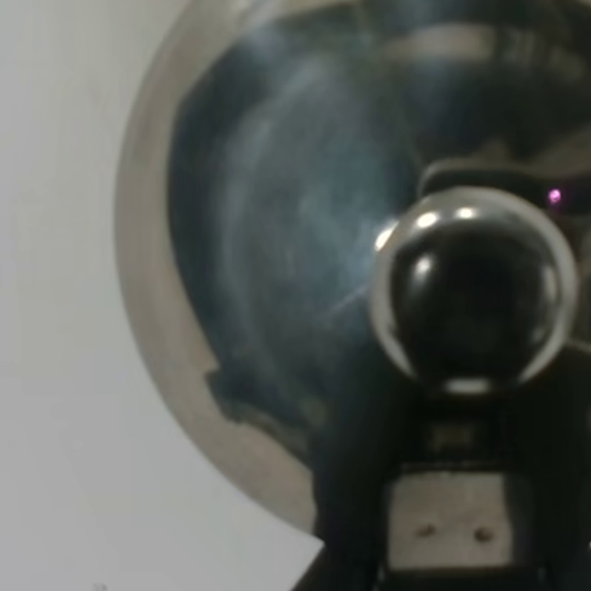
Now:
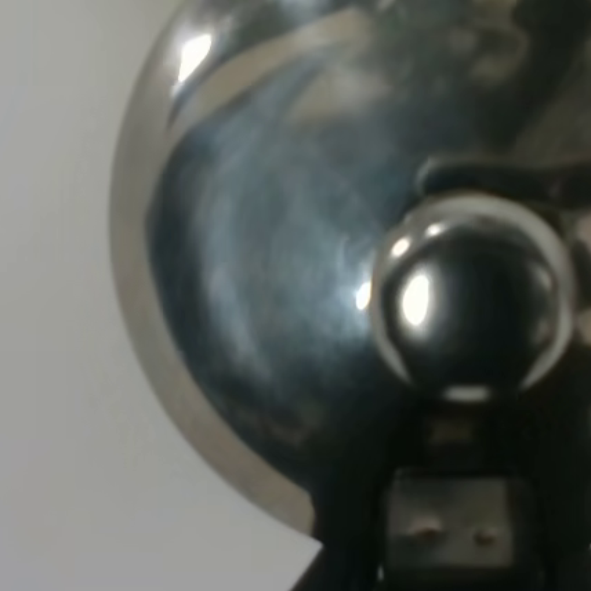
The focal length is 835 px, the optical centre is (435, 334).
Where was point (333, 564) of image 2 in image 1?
on the gripper
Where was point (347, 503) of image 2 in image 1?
moved
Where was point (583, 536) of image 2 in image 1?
on the gripper
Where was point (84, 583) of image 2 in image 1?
out of view
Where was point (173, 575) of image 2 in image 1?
out of view
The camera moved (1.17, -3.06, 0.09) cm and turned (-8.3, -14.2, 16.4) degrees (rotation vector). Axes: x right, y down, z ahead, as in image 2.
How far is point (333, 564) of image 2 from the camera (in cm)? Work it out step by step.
Match in image 1: it moves with the camera, so can't triangulate
Depth: about 10.0 cm
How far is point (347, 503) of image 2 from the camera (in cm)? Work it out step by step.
Match in image 1: it moved, so can't triangulate
Depth: about 9.9 cm
